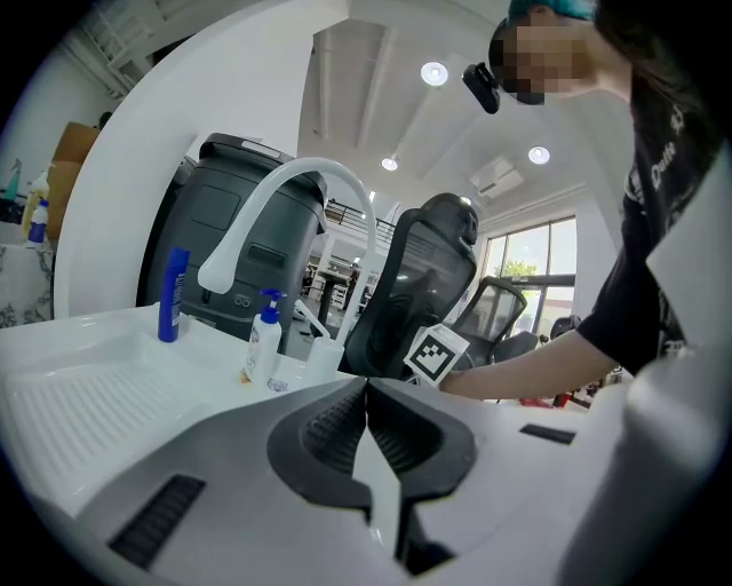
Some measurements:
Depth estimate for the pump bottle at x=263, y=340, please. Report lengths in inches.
Roughly 10 in from the viewpoint.
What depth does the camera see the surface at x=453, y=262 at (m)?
Approximately 0.64 m.
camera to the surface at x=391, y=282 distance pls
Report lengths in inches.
23 in, roughly.
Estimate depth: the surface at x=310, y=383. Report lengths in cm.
It's about 28 cm away.
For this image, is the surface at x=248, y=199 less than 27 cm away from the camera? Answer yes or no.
Yes
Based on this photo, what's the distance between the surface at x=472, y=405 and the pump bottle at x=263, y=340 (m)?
roughly 0.29 m
